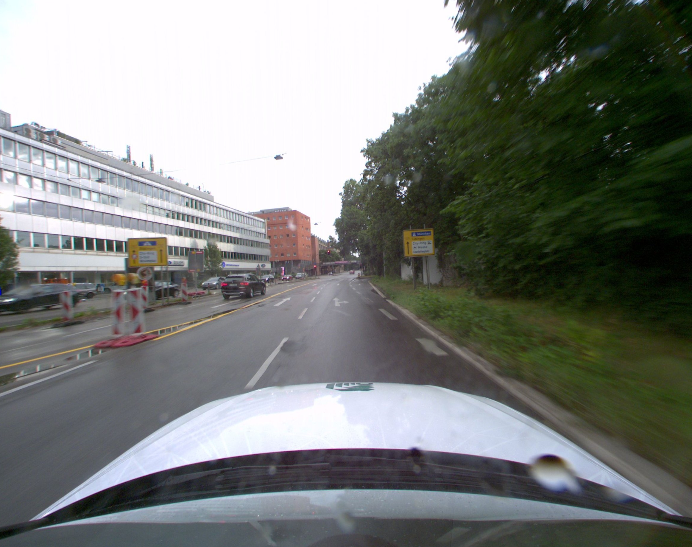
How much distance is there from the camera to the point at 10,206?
29.3 m

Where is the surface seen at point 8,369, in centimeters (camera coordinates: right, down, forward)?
(-578, 163, 493)

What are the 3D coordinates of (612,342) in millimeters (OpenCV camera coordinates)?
(4133, 1056, 4496)

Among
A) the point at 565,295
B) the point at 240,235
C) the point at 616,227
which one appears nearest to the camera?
the point at 616,227

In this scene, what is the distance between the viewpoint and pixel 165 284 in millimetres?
15505

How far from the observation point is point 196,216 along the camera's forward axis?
59.7 meters

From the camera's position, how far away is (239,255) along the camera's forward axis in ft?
251

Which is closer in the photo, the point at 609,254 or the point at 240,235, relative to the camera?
the point at 609,254

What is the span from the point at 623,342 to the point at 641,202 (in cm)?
263

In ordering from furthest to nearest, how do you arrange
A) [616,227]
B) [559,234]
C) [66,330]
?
[66,330] > [559,234] > [616,227]

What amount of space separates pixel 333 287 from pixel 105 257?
31.4 m

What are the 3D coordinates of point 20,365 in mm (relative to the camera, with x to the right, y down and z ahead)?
(-5827, 1616, 5144)

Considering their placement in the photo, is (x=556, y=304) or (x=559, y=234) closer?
(x=559, y=234)

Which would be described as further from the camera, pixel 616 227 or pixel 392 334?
pixel 392 334

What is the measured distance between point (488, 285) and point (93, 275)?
162ft

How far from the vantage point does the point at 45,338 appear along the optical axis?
25.4 ft

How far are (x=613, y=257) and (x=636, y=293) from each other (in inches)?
43.5

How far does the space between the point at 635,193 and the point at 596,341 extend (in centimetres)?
224

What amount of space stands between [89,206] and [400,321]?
44.4m

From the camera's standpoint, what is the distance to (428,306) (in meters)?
8.21

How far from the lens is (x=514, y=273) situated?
34.5 feet

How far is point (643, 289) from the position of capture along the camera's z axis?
17.8 feet

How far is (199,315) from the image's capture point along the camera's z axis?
36.7ft
